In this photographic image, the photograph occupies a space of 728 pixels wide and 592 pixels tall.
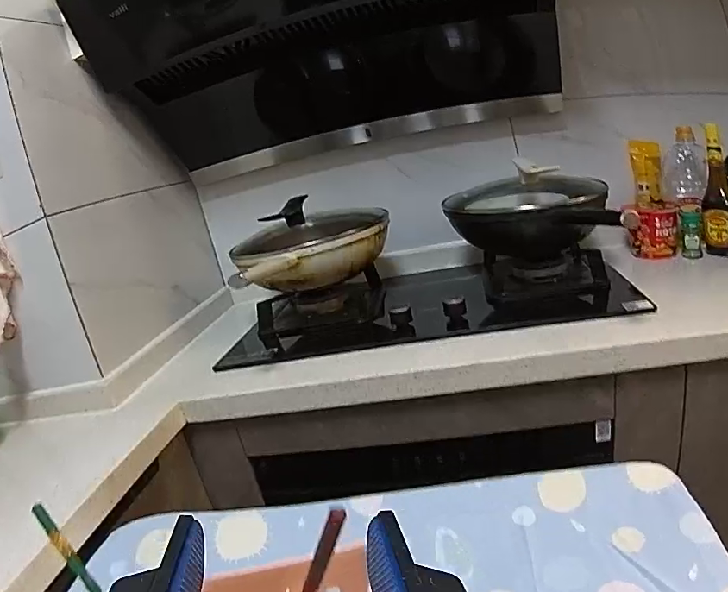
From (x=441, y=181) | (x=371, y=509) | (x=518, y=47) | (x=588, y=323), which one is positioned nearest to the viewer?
(x=371, y=509)

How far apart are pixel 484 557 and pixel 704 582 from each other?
0.21 meters

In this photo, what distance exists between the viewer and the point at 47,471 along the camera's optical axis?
2.132 ft

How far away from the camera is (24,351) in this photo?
0.85 metres

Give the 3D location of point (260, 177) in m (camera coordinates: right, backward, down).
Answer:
(-0.246, -1.294, -0.299)

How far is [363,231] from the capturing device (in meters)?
0.96

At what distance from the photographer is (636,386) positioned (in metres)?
0.70

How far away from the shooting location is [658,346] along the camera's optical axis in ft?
2.20

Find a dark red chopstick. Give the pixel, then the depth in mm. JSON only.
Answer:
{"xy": [316, 569], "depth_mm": 229}

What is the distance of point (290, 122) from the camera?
1.15m

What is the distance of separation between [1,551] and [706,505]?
105.5 centimetres

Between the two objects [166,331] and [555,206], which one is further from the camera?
[166,331]

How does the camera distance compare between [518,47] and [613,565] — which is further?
[518,47]

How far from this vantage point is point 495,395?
74.1cm

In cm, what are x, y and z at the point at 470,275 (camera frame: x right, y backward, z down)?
(22.8, -113.4, -4.8)

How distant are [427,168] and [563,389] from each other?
67.7cm

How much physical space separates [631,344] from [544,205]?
274 mm

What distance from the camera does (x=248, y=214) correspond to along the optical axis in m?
1.33
